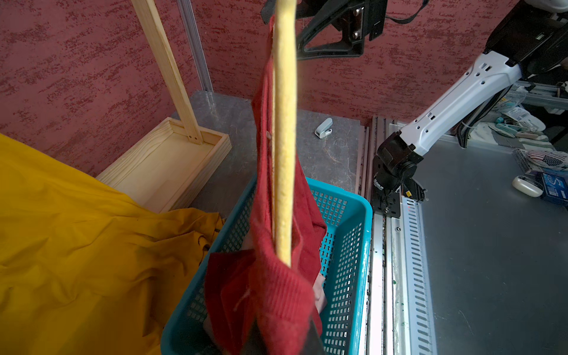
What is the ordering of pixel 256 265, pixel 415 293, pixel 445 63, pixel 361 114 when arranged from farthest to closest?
pixel 361 114
pixel 445 63
pixel 415 293
pixel 256 265

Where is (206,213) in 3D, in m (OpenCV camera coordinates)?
(-0.186, 0.087, 0.491)

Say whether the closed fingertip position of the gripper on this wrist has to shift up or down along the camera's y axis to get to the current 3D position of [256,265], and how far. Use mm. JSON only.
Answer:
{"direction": "up", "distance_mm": 21}

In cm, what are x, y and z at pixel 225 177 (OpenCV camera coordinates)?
(-16.7, 0.5, 58.7)

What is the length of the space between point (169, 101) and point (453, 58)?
0.94 metres

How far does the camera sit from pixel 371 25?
198mm

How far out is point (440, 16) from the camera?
20.89 inches

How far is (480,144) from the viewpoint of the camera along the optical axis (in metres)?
0.69

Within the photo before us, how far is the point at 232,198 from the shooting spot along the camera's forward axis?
1.790 ft

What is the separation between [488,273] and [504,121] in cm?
61.1

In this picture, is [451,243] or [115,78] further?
[115,78]

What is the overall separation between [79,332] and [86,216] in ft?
0.61

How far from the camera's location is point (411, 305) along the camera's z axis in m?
0.40

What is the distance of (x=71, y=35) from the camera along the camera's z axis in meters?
0.44

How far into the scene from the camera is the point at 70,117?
477 mm

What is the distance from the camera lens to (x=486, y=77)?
13.68 inches

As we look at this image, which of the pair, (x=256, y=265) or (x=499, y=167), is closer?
(x=256, y=265)

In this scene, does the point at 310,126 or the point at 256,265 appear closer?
the point at 256,265

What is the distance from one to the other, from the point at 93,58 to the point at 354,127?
0.78 m

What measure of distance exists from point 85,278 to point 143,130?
1.501 ft

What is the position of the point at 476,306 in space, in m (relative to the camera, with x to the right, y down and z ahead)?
(0.386, 0.242, 0.395)

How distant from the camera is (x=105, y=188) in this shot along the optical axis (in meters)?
0.40

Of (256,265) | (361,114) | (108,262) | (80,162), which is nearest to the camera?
(256,265)

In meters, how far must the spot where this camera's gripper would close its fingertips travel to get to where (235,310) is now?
0.24

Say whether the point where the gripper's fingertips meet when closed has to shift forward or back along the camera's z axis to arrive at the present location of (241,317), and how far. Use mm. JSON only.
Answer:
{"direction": "forward", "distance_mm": 181}

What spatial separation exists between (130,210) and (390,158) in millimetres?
583

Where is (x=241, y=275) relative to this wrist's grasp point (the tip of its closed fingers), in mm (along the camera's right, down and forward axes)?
(-65, 99, 225)
